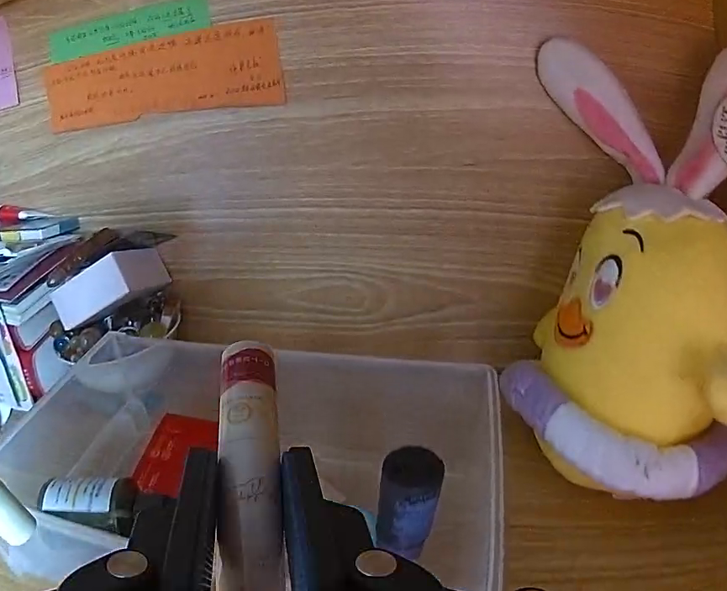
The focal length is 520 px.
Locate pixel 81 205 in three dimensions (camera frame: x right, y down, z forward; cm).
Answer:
(-24.3, -8.4, 40.4)

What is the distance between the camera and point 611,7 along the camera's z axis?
28.6cm

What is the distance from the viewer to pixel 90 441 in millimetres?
300

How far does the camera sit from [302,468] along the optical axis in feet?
0.35

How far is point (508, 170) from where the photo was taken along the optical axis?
1.153 ft

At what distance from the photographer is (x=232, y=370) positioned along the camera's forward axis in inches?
5.32

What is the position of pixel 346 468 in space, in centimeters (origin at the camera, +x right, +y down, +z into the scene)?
(-0.8, 11.0, 32.1)

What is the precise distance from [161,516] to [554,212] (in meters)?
0.34

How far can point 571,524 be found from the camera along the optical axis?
0.908 feet

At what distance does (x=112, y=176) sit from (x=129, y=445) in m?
0.22

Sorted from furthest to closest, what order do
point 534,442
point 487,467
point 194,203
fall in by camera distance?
1. point 194,203
2. point 534,442
3. point 487,467

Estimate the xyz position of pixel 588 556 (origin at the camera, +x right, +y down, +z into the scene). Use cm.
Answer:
(13.9, 14.2, 25.4)

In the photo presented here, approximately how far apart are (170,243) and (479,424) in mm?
283

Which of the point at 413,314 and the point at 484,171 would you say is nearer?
the point at 484,171

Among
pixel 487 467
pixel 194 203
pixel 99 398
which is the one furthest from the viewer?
pixel 194 203

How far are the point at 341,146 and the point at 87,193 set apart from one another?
0.736 feet

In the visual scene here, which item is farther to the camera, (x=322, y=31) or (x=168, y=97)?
(x=168, y=97)

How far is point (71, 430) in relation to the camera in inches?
11.08

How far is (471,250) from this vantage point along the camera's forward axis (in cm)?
38.1

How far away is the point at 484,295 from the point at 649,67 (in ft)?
0.71

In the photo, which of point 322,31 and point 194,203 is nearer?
point 322,31

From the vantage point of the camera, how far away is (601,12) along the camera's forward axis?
11.37 inches

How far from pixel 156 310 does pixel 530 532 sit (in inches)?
12.58
